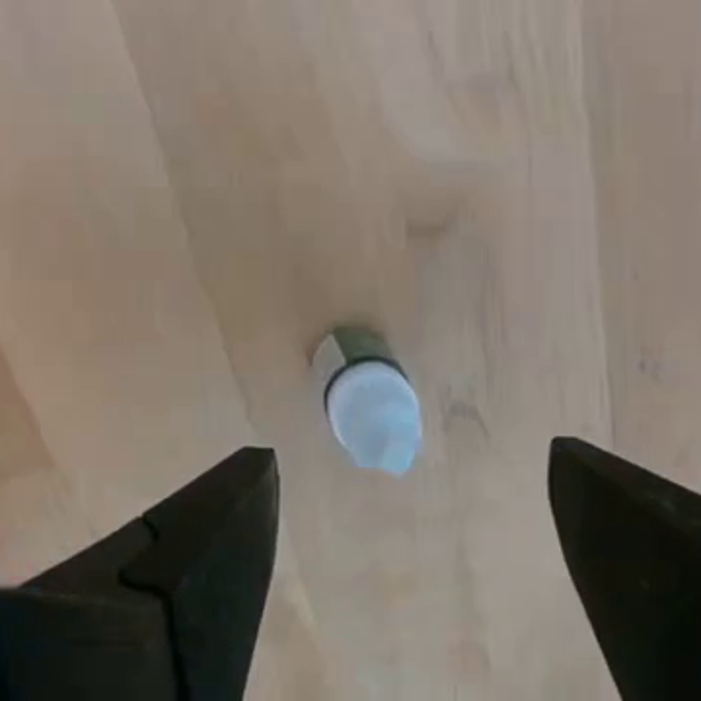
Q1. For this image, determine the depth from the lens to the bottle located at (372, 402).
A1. Approximately 12.0 centimeters.

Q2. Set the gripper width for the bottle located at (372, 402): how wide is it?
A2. I'd put it at 1.7 centimeters.

